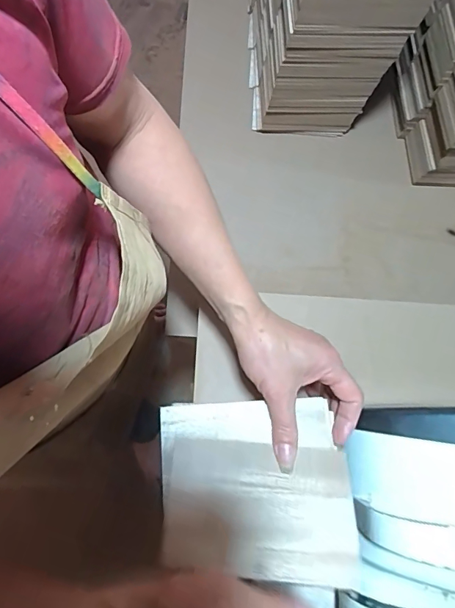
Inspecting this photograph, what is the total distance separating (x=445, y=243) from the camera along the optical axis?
0.734 meters

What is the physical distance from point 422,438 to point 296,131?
21.55 inches

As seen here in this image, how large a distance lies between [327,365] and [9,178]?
0.327 m

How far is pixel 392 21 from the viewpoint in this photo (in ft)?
1.590

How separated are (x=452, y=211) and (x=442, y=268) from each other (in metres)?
0.118

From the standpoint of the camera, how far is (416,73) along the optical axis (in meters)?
0.700

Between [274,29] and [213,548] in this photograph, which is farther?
[274,29]

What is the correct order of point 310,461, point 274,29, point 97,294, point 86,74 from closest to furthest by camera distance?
point 86,74, point 97,294, point 310,461, point 274,29

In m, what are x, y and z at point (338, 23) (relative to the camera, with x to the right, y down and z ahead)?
(0.144, -0.370, 0.481)

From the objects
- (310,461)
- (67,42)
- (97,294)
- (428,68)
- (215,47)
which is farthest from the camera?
(215,47)

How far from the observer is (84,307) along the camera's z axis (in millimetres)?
309

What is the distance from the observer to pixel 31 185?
19.9 centimetres

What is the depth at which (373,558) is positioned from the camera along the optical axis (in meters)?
0.425

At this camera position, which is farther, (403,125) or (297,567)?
(403,125)

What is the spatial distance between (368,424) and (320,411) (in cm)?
4.6

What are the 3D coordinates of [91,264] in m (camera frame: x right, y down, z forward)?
(-0.106, -0.035, 0.308)

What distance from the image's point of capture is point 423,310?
1.847 ft

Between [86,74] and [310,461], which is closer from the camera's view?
[86,74]

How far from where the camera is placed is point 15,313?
23.3cm

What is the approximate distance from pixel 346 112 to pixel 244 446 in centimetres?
56.3

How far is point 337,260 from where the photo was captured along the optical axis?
28.10 inches

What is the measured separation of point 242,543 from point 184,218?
0.909 ft

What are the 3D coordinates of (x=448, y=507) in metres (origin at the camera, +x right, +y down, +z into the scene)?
(0.179, 0.155, 0.406)
